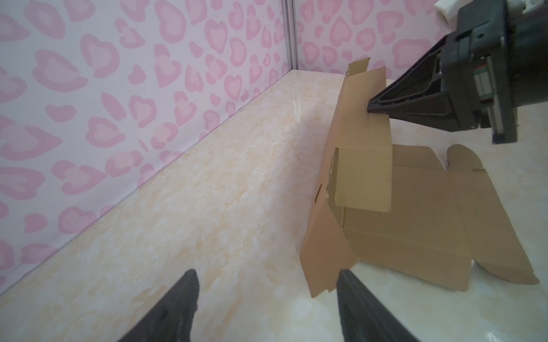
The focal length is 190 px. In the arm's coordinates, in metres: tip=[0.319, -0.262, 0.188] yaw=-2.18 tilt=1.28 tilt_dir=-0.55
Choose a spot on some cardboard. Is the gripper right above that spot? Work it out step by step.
Cardboard: at (455, 215)
Where the gripper would land: (298, 337)
Error right in the image ≈ 0.228 m
Error up in the image ≈ 0.114 m
Image right, in the arm's axes = (cos(yaw), sin(yaw)) = (cos(-2.18), sin(-2.18)) = (-0.572, -0.820)
Image up, in the arm's axes = (-sin(yaw), cos(yaw)) = (0.820, -0.572)
Move = error right × image right + error up × image up = 0.228 × (-0.572, -0.820) + 0.114 × (0.820, -0.572) = (-0.037, -0.252) m
Goal = tip + move = (0.319, -0.262) + (-0.037, -0.252) = (0.282, -0.514) m
Length of the move = √((-0.037)² + (-0.252)²) = 0.255 m
Lined up (within 0.02 m)? 0.255 ≥ 0.02, so no
